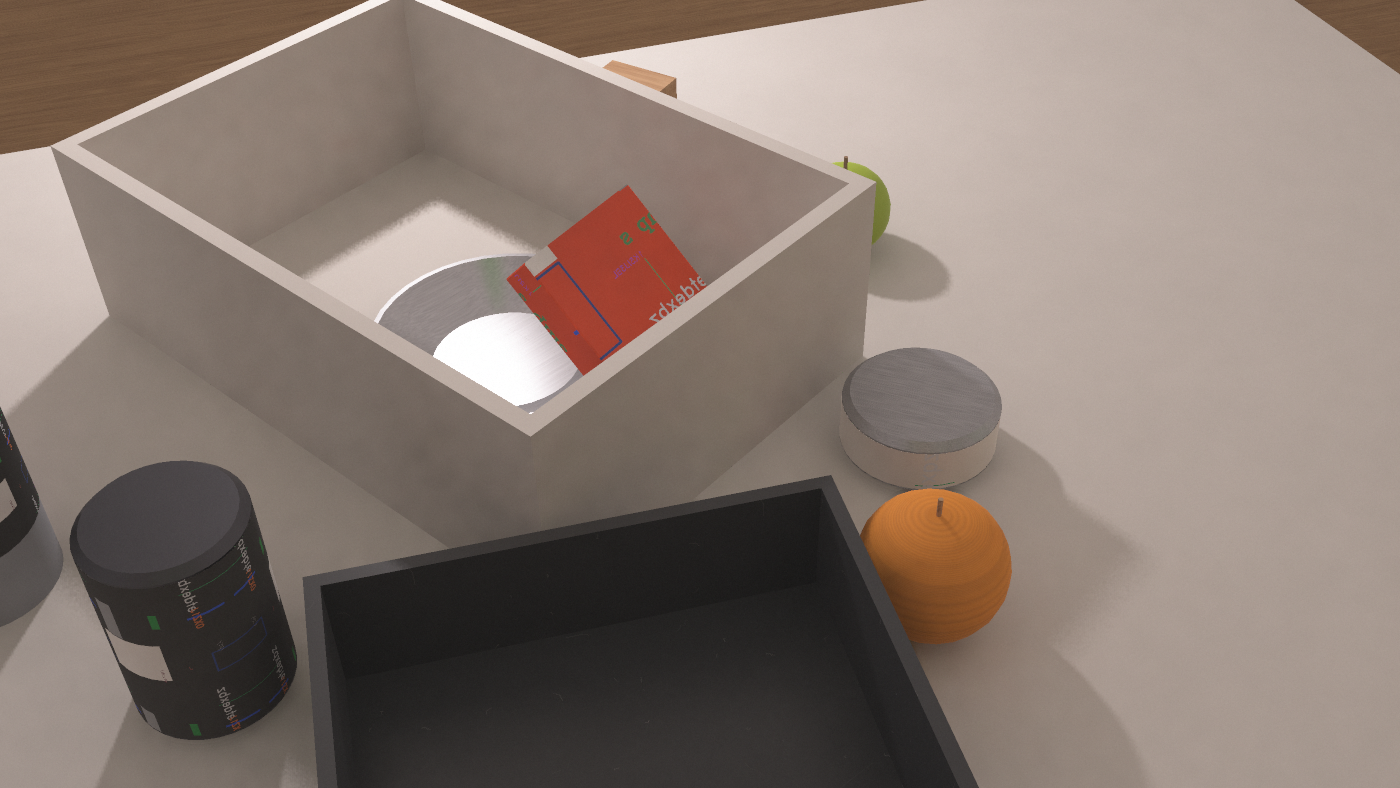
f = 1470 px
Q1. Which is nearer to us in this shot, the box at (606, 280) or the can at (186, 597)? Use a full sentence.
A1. Of the box at (606, 280) and the can at (186, 597), the lower depth value goes to the can.

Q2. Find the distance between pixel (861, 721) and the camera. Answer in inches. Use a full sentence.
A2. The range from the camera to pixel (861, 721) is 26.0 inches.

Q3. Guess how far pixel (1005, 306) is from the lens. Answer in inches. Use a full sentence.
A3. Pixel (1005, 306) sits 35.3 inches from the camera.

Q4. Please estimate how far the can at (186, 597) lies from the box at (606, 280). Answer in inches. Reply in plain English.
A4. Straight-line distance, the can at (186, 597) to the box at (606, 280): 11.5 inches.

